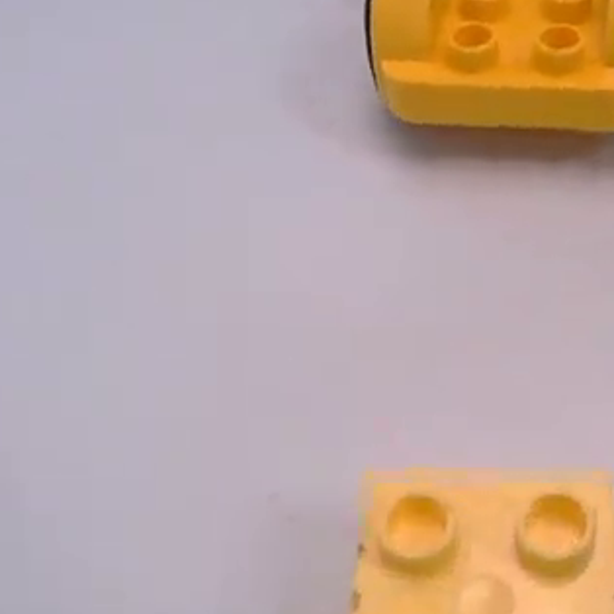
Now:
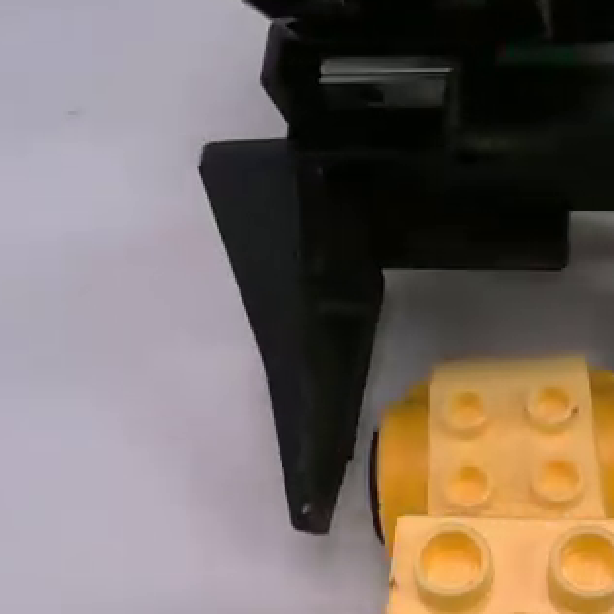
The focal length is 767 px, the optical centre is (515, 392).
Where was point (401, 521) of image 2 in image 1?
moved
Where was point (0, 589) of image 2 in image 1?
[31, 3]
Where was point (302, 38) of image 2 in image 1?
moved
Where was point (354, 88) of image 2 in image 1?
out of view
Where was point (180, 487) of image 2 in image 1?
out of view
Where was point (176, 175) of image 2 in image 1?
out of view
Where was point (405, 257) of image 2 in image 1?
out of view
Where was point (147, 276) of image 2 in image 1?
out of view
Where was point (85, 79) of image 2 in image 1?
out of view
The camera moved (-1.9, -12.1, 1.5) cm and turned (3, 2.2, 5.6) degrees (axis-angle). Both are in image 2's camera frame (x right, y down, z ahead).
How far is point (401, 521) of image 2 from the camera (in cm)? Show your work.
Same point in image 1: it moved, so can't triangulate
Depth ≈ 9.8 cm
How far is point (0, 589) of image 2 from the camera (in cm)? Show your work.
Same point in image 1: (31, 3)
Lens distortion: too large to triangulate
Depth ≈ 17.5 cm
